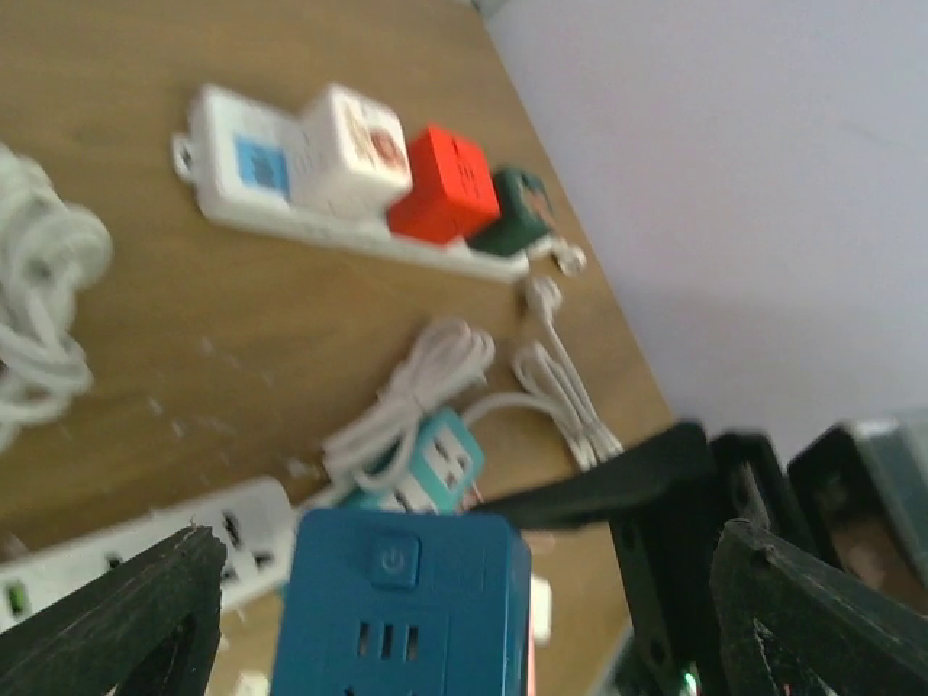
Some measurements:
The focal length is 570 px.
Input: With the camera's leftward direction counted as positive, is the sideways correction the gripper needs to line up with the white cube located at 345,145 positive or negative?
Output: positive
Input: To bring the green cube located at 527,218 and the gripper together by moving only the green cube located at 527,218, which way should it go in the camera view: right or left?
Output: left
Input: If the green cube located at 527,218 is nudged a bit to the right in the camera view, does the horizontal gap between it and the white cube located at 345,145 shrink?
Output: no
